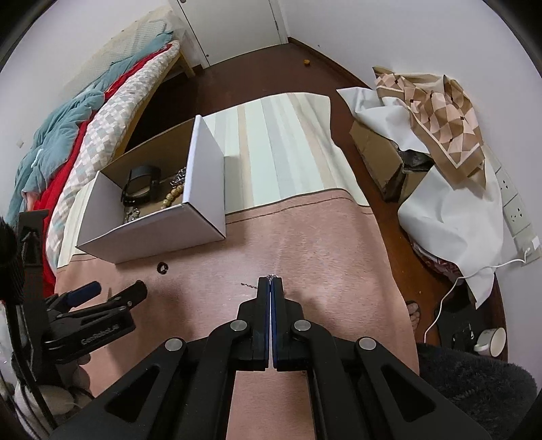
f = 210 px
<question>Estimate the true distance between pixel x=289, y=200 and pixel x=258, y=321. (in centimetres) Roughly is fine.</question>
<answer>Estimated: 14 cm.</answer>
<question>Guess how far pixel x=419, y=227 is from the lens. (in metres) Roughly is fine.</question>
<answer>About 0.46 m from the camera.</answer>
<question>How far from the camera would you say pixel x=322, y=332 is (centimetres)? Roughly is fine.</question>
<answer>The depth is 7 cm.</answer>
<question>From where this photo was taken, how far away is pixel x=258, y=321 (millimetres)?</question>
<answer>It's 83 mm away.</answer>
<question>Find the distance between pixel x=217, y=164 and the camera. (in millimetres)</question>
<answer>223 mm or so.</answer>
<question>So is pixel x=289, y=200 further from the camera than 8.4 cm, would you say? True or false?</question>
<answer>true</answer>
